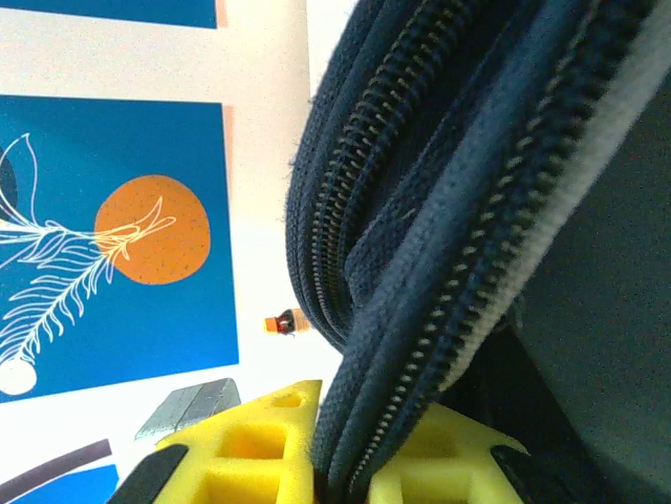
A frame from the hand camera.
Depth of the point at (x=144, y=265) from the viewer? Use meters.

0.599 m

the depth at the point at (x=238, y=312)? Use meters.

0.653 m

From the camera, how far is the point at (x=147, y=373)? Use meters.

0.612 m

From this vantage point, how far off is the point at (x=147, y=124)? Use meters.

0.587 m

Estimate the camera's range to the point at (x=261, y=142). Use meters.

0.646 m

Looking at this photo, what's the depth of the point at (x=50, y=383)? Use meters.

0.567 m

